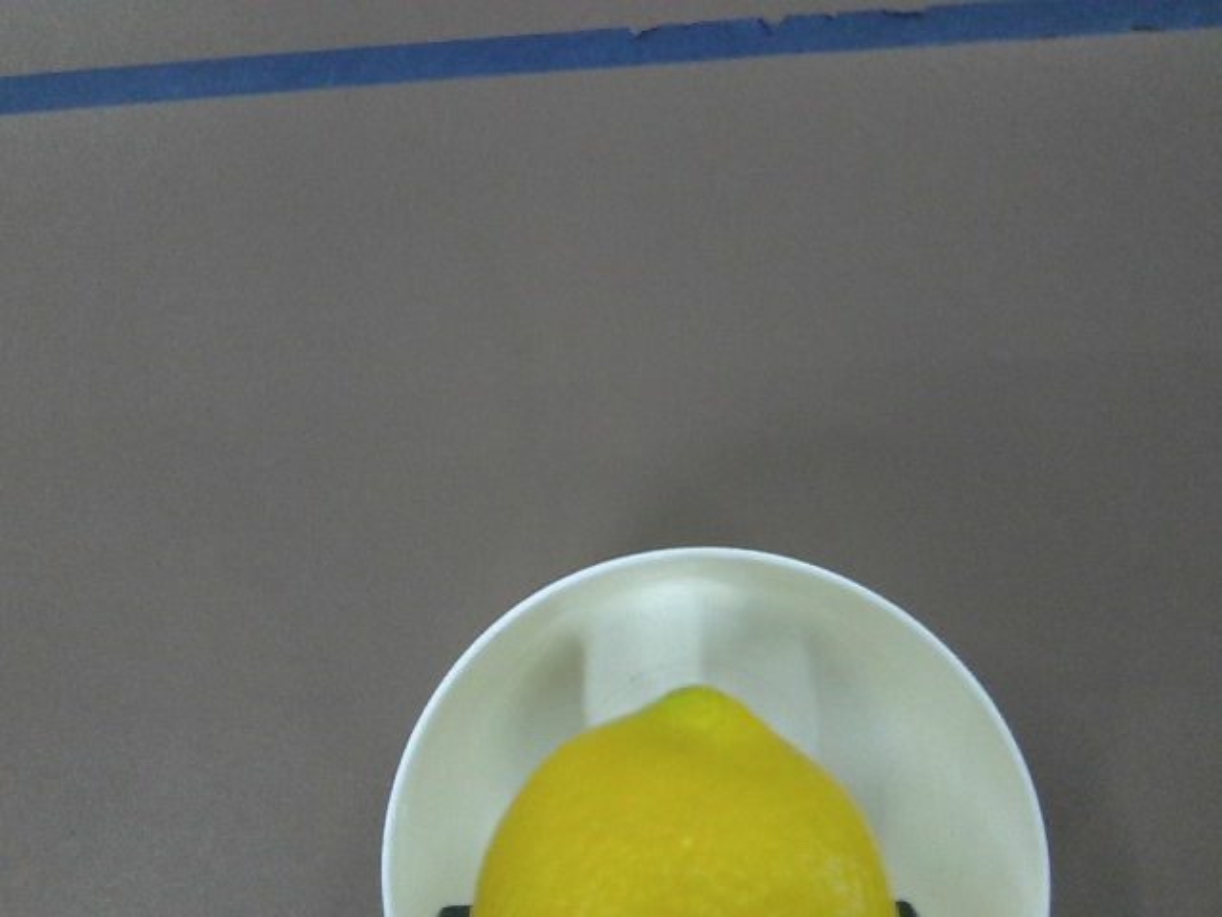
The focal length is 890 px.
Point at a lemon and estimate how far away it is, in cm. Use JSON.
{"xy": [676, 810], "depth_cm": 14.6}
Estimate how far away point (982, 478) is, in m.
0.207
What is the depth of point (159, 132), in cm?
22.1
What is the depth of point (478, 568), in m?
0.213
